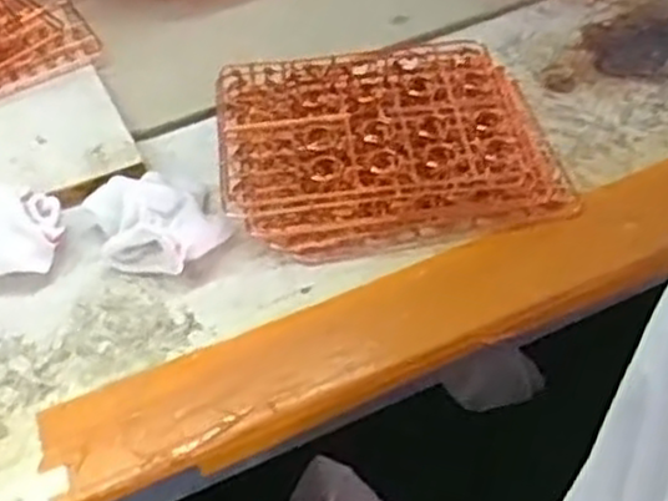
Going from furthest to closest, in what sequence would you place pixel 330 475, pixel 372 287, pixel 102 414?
pixel 330 475 > pixel 372 287 > pixel 102 414

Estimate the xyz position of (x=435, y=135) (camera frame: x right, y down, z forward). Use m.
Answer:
(0.077, -0.088, 0.702)

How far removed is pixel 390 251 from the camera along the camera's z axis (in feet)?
2.235

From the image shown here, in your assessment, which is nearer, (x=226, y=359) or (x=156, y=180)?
(x=226, y=359)

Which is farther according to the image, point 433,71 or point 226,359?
point 433,71

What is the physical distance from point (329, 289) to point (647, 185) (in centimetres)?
25.4

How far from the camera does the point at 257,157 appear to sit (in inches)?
27.60

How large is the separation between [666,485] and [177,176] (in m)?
0.479

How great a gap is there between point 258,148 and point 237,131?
0.025 m

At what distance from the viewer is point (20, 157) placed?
0.720 meters

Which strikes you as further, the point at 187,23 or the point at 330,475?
the point at 330,475

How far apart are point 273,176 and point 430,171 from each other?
0.382ft

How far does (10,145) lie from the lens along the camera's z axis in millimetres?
730

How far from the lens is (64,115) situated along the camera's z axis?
2.456ft

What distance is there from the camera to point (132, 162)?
72.0 cm

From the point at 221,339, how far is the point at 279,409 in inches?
2.71

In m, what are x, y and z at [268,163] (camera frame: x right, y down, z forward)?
(-0.050, -0.066, 0.698)

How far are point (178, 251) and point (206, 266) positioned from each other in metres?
0.029

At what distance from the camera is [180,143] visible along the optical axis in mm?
760

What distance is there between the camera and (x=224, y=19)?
2.816 feet

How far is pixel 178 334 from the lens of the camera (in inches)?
25.19

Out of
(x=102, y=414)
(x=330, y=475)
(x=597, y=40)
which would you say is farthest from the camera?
(x=330, y=475)

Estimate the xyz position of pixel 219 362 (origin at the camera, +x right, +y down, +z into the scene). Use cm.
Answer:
(-7.7, 7.5, 62.2)
